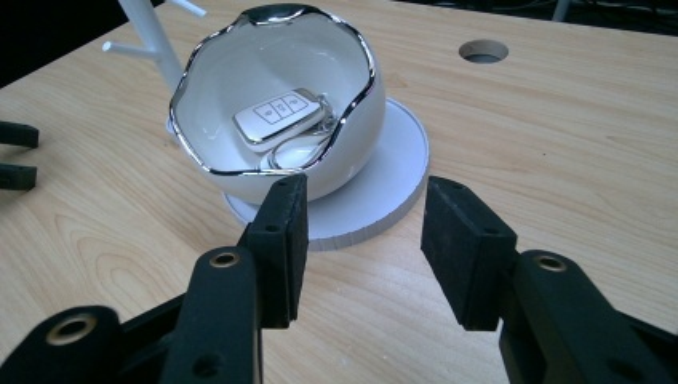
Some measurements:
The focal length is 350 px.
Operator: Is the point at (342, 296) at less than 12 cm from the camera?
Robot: nope
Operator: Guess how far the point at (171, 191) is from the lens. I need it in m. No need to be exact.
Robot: about 0.29 m
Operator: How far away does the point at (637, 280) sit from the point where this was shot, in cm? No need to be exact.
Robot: about 20 cm
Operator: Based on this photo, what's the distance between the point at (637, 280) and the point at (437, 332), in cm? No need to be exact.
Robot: about 12 cm
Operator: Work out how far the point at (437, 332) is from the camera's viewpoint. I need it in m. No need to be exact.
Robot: about 0.19 m
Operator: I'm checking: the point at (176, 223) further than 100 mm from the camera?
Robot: yep
